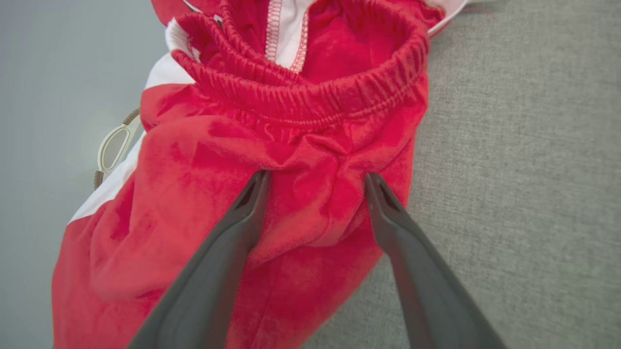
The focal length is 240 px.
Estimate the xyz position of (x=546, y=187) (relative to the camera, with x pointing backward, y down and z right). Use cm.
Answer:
(-9.3, 0.8, 9.7)

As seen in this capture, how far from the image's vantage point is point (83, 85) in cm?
45.6

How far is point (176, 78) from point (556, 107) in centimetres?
18.4

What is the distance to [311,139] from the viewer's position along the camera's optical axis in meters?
0.10

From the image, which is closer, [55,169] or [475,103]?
[475,103]

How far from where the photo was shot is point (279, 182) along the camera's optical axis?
10.3cm

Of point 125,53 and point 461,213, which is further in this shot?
point 125,53

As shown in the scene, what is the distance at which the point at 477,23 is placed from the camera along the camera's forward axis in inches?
4.78

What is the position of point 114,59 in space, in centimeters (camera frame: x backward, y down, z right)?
(-49.8, -23.2, -41.9)

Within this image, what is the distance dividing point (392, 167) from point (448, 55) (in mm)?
70

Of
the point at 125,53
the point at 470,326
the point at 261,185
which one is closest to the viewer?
the point at 470,326

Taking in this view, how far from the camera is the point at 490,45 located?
116mm

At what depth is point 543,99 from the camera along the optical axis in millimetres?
102

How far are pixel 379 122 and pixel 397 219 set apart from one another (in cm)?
4.1

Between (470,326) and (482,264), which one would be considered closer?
(470,326)

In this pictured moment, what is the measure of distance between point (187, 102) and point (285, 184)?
69 mm

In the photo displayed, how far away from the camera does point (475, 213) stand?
0.324ft

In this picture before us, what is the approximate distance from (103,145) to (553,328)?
27.08 inches

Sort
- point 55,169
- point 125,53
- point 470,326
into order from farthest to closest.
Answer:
point 125,53 → point 55,169 → point 470,326

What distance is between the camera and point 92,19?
1.468 feet

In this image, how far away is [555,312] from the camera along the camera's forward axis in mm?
82

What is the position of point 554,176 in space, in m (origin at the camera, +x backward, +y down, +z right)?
(-0.093, 0.004, 0.101)

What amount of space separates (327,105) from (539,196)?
0.09m
